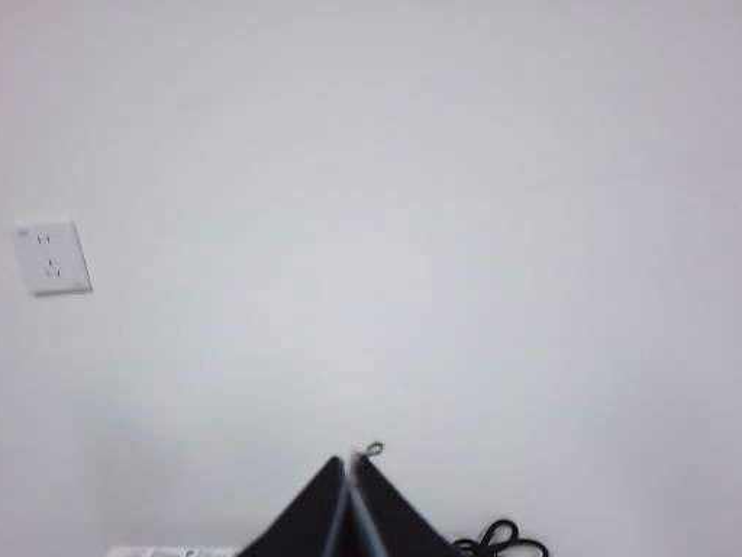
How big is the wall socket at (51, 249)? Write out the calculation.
Actual size ≈ 8.5 cm
Edge pixels: (48, 224), (57, 293)
Size in the image = √((57 - 48)² + (293 - 224)²) = 70 px
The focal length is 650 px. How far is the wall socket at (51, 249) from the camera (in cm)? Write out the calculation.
Depth = focal length · actual size / size in the image = 650 · 8.5 / 70 = 78.9 cm
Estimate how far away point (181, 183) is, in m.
0.748
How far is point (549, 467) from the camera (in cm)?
80.8
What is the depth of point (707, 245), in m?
0.692
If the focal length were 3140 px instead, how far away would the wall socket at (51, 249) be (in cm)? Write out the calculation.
Depth = focal length · actual size / size in the image = 3140 · 8.5 / 70 = 381.3 cm
